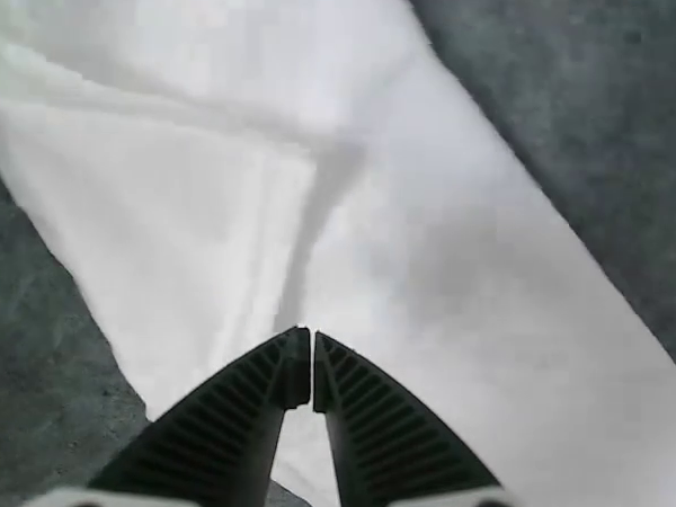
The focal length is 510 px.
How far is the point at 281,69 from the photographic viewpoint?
0.148m

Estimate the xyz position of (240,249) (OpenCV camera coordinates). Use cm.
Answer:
(-3.3, -0.1, 17.1)

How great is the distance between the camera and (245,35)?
0.145 meters

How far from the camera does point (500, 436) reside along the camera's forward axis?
20.3cm

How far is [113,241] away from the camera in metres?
0.170

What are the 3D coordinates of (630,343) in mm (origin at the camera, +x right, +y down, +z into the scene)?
(108, 33, 186)

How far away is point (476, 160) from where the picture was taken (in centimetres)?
15.9

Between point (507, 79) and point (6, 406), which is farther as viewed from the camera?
point (6, 406)

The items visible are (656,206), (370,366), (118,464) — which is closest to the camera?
(118,464)

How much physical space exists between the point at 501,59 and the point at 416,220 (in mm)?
54

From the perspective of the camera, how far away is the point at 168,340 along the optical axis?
185 mm

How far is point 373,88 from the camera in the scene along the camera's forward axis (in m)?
0.150

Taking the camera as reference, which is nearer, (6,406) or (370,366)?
(370,366)

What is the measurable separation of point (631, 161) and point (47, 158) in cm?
18.2

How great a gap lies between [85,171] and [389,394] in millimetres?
119

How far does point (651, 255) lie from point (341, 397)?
12.8 centimetres

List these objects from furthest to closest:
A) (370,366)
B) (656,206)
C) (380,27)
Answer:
(656,206) > (380,27) > (370,366)

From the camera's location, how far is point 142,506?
2.84 inches

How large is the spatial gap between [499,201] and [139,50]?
0.386ft

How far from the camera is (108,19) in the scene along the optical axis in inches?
5.64

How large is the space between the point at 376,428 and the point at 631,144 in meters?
0.123

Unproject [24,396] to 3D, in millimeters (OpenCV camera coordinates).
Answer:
(-120, 55, 196)

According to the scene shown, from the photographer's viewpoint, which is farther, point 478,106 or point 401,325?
point 401,325
